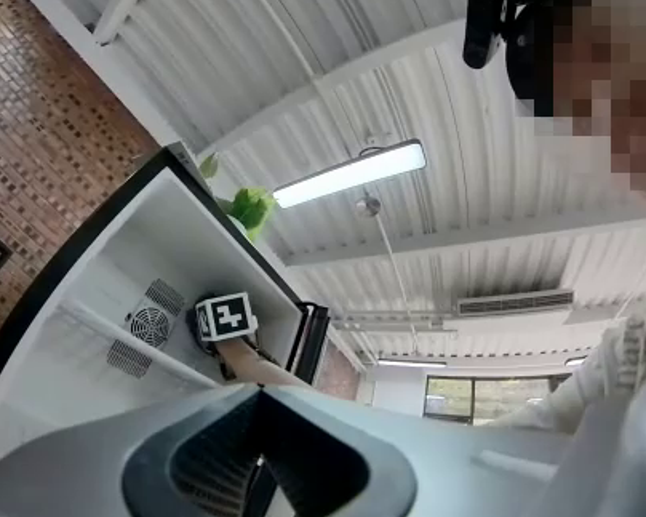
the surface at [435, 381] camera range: 437 centimetres
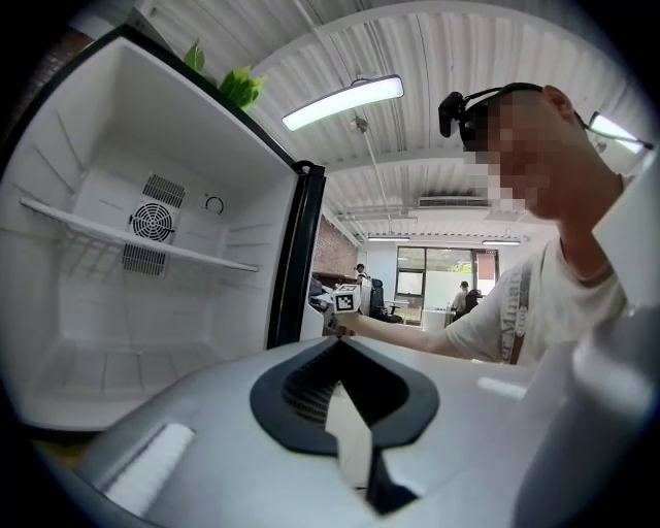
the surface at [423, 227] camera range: 384 centimetres
